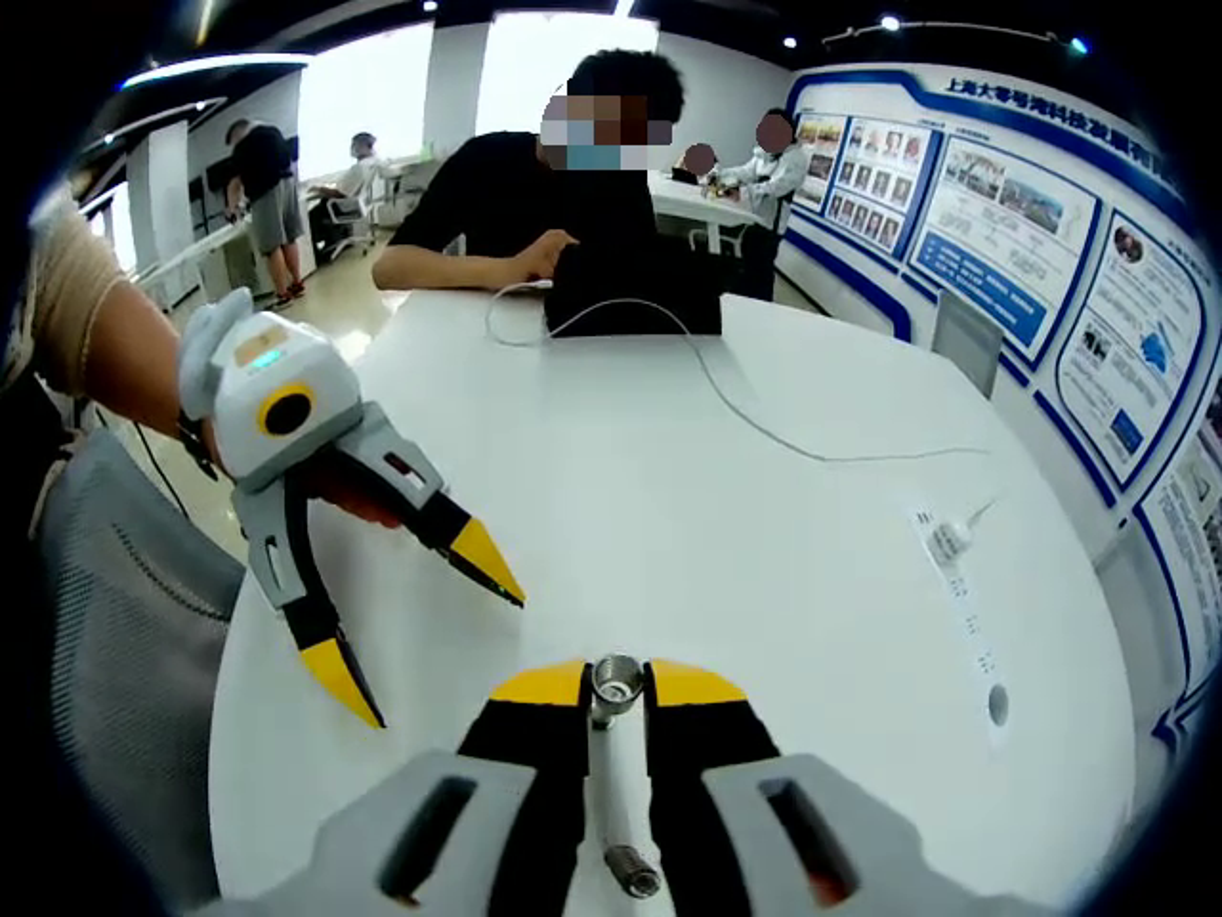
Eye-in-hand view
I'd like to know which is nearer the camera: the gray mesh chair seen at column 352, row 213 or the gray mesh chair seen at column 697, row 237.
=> The gray mesh chair seen at column 697, row 237.
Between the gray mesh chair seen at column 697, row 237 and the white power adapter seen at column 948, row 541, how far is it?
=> About 201.8 cm.
